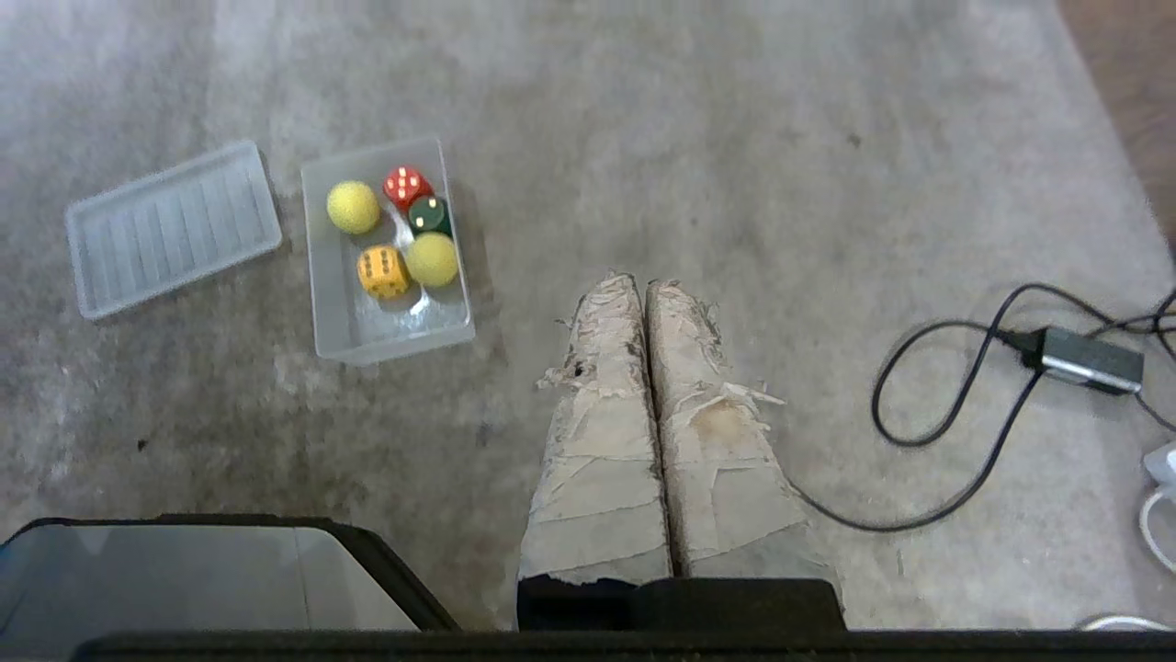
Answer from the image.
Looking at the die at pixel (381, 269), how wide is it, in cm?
5.7 centimeters
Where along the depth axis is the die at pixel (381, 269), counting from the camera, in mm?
716 millimeters
